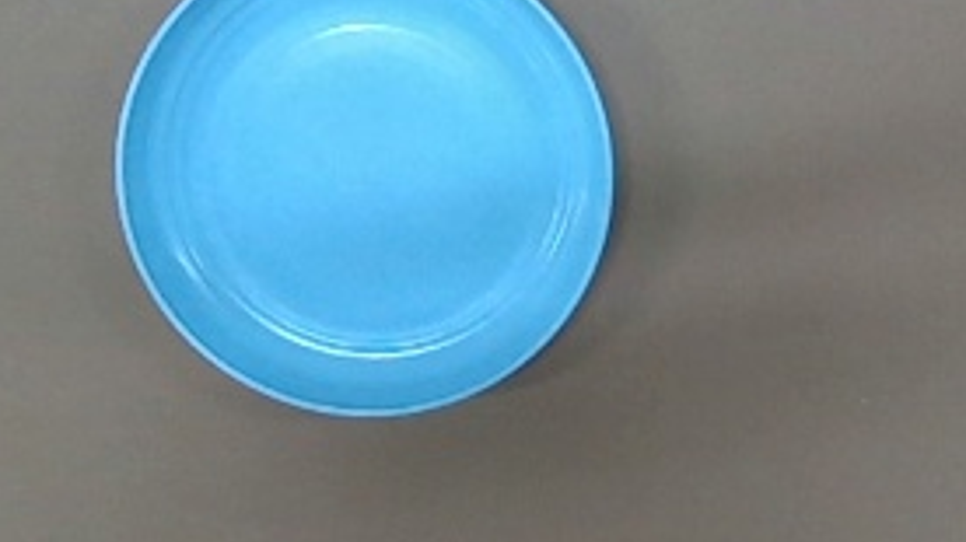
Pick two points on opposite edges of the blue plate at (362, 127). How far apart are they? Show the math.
Actual size ≈ 19.7 cm
Edges: (117, 173), (610, 173)
Size in pixels = 610 - 117 = 493 px
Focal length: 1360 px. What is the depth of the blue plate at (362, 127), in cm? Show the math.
Depth = focal length × actual size / size in pixels = 1360 × 19.7 / 493 = 54.3 cm
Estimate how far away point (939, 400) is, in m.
0.572
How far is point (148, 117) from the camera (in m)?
0.540
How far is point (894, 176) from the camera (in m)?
0.560
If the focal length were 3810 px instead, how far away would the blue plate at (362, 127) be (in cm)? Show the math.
Depth = focal length × actual size / size in pixels = 3810 × 19.7 / 493 = 152.2 cm
